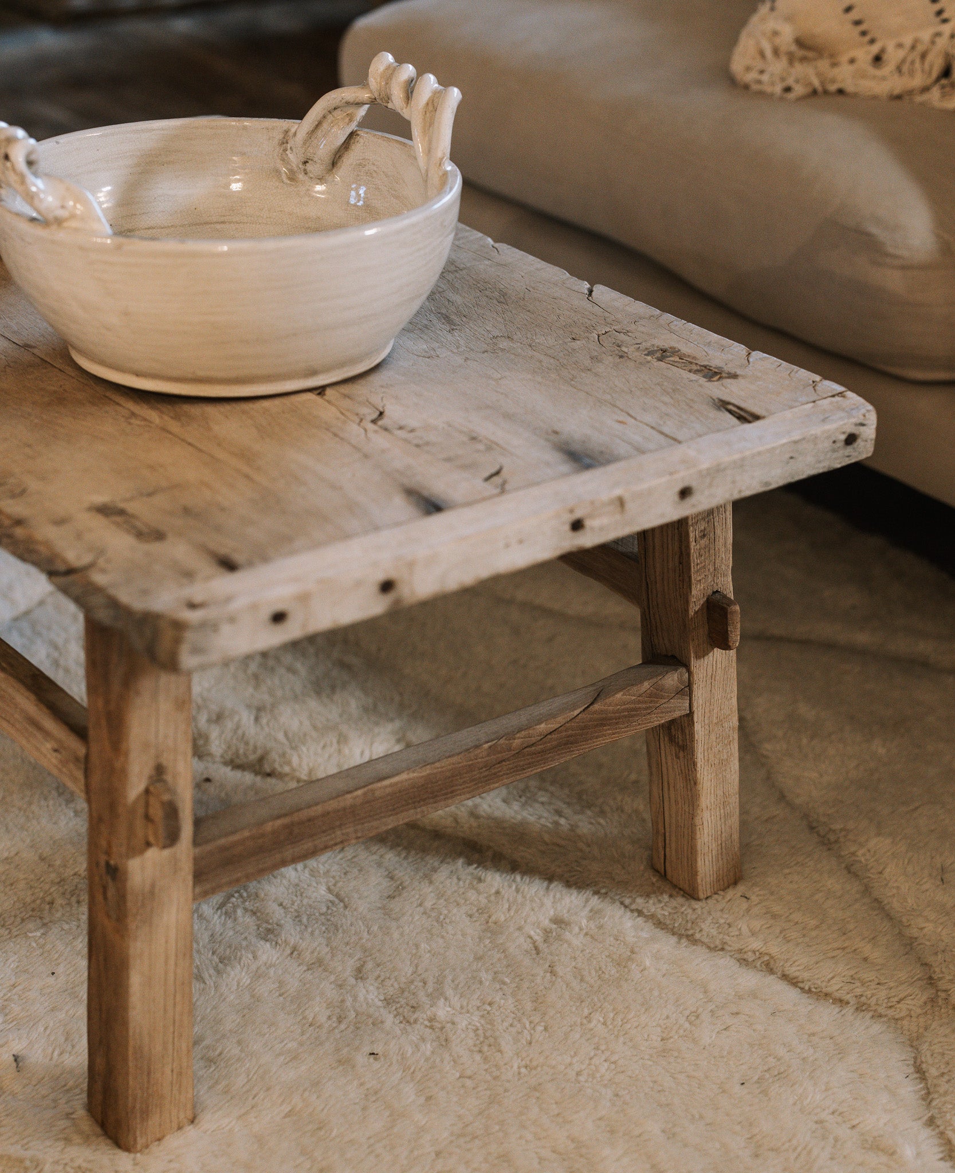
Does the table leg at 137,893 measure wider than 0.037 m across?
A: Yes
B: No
A

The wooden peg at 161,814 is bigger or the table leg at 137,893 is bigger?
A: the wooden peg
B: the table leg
B

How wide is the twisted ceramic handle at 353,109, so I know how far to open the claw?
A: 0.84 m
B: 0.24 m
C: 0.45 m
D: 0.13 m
D

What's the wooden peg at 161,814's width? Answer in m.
0.02 m

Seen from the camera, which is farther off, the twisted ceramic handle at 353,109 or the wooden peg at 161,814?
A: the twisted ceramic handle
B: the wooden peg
A

